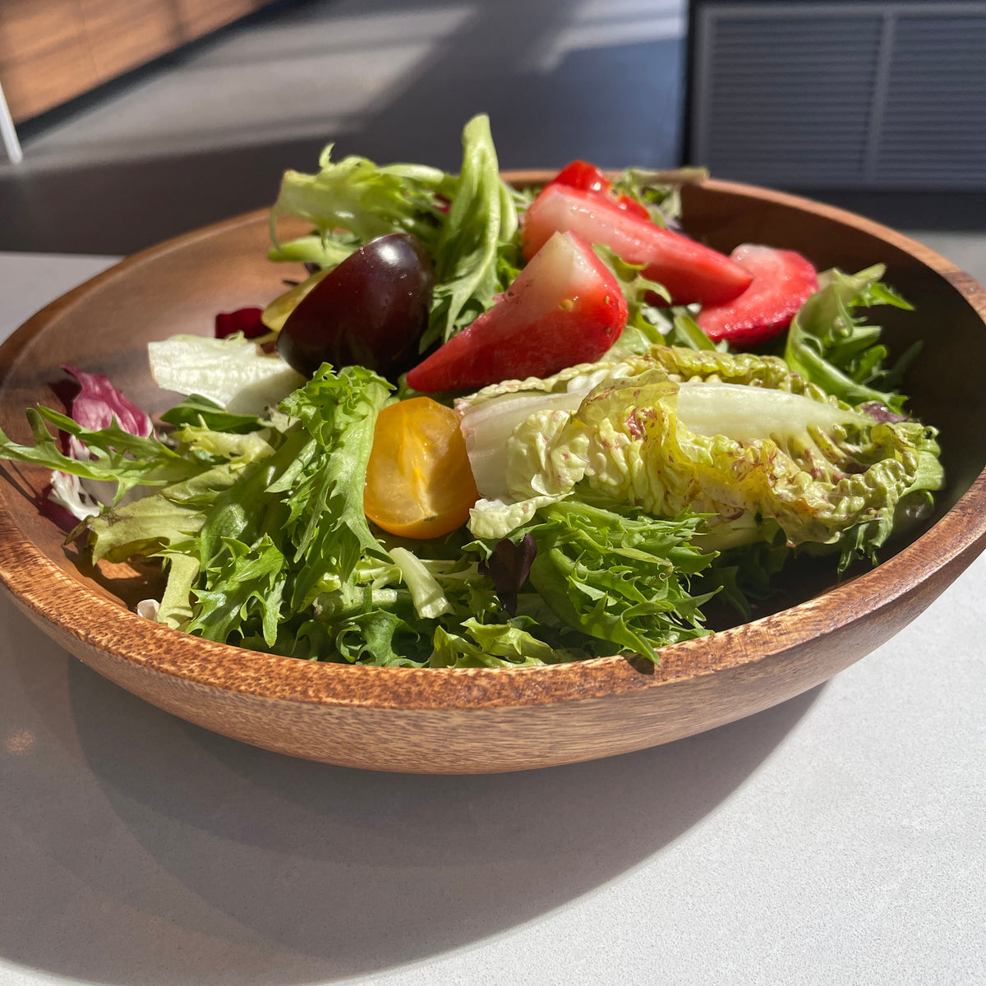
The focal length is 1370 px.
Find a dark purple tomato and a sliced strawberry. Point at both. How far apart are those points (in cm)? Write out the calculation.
Dark purple tomato: at (364, 311), depth ≈ 24.1 cm
Sliced strawberry: at (636, 243), depth ≈ 26.8 cm
Difference in the image plane ≈ 5.3 cm
Depth difference = 26.8 - 24.1 = 2.7 cm
Straight-line distance = √(difference in the image plane² + depth difference²) = √(5.3² + 2.7²) = 5.9 cm
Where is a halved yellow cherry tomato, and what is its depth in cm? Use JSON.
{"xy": [418, 470], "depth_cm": 22.5}
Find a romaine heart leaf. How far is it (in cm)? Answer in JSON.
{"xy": [723, 453], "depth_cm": 21.8}
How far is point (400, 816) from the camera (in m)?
0.216
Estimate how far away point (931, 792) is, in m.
0.218
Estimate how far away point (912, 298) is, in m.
0.270
